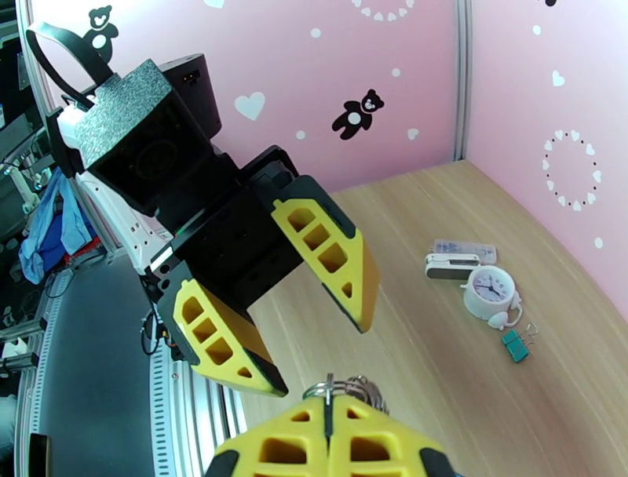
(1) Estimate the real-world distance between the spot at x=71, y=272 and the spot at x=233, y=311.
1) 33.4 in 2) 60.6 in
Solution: 1)
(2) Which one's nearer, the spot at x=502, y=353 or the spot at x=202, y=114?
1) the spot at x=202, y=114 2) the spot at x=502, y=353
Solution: 1)
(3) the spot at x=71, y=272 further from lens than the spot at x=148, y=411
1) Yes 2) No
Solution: 1)
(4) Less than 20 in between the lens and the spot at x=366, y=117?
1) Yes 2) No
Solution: 2)
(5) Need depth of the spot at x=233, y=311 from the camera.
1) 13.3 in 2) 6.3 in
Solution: 2)
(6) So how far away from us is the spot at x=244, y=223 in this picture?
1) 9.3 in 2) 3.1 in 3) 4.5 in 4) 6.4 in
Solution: 4)
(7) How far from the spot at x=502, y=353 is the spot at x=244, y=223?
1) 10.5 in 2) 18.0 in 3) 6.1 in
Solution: 2)
